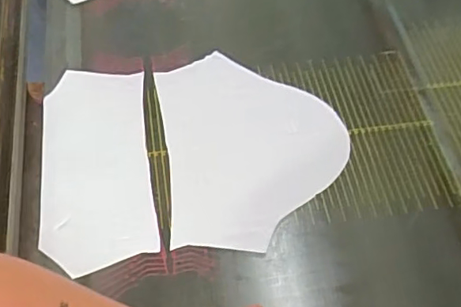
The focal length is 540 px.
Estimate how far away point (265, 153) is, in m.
0.725
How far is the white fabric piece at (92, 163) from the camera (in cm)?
73.0
